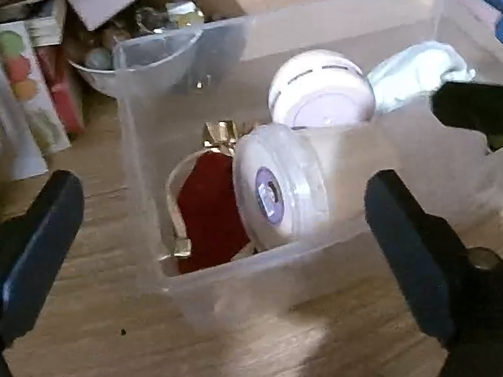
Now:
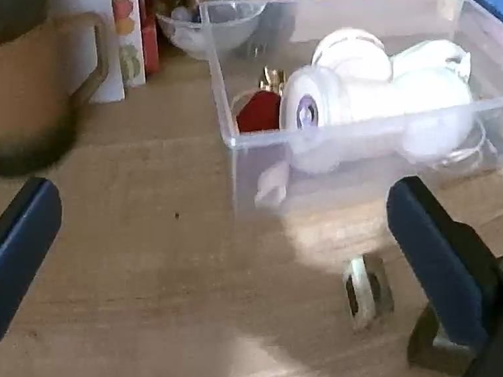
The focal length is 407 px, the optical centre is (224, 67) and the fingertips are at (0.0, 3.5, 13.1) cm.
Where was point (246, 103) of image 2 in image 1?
[189, 173]
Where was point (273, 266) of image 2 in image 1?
out of view
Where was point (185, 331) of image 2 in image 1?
out of view
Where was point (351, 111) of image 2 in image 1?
[324, 178]
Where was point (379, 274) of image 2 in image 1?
out of view
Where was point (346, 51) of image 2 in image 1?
[311, 87]
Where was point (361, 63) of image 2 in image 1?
[331, 101]
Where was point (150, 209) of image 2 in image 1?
[91, 326]
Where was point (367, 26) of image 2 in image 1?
[334, 36]
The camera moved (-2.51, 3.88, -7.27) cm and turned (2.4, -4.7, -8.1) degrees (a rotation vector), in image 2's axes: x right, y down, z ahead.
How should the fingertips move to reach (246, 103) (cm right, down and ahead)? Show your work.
Same point in image 1: (189, 173)
Lens distortion: small
Without the rotation = (189, 173) rotated by (-2.4, 4.7, 8.1) degrees = (206, 187)
Shift in y = 187 − 103 = 84 px
Pixels from centre = 187 − 67 = 120 px
Depth = (focal length × move down − pixels from centre × move ahead) ÷ shift = (407 × 3.88 − 120 × (-7.27)) ÷ 84 = (1579.16 − (-872.4)) ÷ 84 = 2451.56 ÷ 84 = 29.2 cm
Right of the camera = (x − centre x) × depth ÷ focal length = (246 − 224) × 29.2 ÷ 407 = 1.6 cm
Down from the camera = (y − centre y) × depth ÷ focal length = (103 − 67) × 29.2 ÷ 407 = 2.6 cm
From the fingertips = (right, down, depth) − fingertips = (1.6, 2.6, 29.2) − (0.0, 3.5, 13.1) = (1.6, -0.9, 16.1) cm
Would closing now pinch that exact spot? no
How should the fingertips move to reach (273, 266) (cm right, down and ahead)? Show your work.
Same point in image 1: out of view, so can't triangulate
Depth by eye ≈ 20.5 cm
Right of the camera ≈ 2.7 cm
Down from the camera ≈ 11.0 cm
From the fingertips = (right, down, depth) − fingertips = (2.7, 11.0, 20.5) − (0.0, 3.5, 13.1) = (2.7, 7.5, 7.4) cm
Would closing now pinch that exact spot? no
